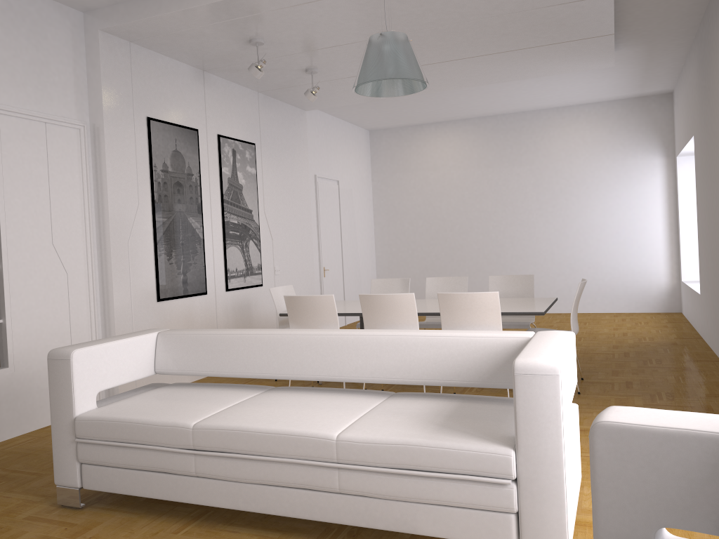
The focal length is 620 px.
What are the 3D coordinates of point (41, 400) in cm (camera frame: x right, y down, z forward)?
(-253, 115, 495)

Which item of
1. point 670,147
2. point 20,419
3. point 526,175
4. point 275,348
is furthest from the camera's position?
point 526,175

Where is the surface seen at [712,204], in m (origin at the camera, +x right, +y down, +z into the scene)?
(3.59, -0.53, 6.33)

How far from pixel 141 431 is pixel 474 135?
30.0ft

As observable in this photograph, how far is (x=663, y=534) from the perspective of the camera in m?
1.64

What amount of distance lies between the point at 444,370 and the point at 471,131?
863cm

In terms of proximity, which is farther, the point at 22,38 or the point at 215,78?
the point at 215,78

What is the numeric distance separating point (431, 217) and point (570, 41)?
531 centimetres

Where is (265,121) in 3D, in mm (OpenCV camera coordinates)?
(-1207, -1744, 8013)

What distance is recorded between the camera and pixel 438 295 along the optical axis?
4835 mm

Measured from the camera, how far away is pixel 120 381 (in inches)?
139

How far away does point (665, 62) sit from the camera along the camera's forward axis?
26.5ft

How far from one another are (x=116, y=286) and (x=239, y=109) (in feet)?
9.47

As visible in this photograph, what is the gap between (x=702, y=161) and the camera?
6.89 meters

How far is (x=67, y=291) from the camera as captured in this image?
523 cm

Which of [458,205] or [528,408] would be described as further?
[458,205]

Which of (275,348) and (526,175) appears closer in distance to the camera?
(275,348)

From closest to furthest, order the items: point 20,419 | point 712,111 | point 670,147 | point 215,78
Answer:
point 20,419, point 712,111, point 215,78, point 670,147

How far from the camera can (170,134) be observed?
625 centimetres

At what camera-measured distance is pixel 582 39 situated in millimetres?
6398

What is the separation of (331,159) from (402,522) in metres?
8.15

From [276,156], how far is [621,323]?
17.9ft

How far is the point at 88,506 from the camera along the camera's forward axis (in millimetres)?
3326
